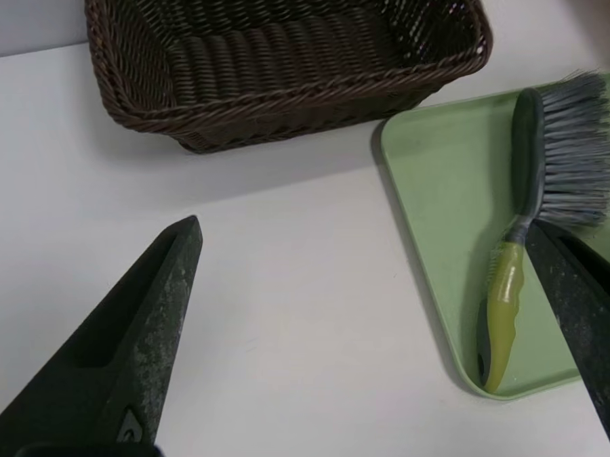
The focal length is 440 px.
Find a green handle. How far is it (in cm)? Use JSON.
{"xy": [509, 278], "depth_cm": 34.0}
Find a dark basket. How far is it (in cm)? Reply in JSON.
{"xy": [228, 73], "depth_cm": 42.9}
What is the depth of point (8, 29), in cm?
41.7
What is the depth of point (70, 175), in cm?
39.5
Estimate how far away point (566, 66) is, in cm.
45.9
